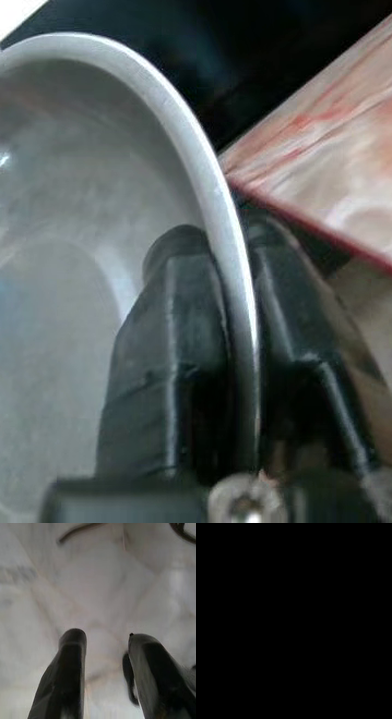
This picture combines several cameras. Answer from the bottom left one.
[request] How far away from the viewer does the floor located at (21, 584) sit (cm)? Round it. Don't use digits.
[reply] seventy-one centimetres
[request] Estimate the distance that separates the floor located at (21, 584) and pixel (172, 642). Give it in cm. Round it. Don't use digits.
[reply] sixty-six centimetres
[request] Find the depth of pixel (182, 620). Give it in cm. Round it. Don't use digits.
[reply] sixty-four centimetres
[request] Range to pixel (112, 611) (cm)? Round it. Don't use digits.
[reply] sixty-six centimetres
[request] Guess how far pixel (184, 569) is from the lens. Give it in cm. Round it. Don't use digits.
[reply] sixty-seven centimetres
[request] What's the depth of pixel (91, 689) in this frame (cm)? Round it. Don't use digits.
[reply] sixty-three centimetres
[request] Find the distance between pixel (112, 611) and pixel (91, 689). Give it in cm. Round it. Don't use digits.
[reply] thirty-one centimetres
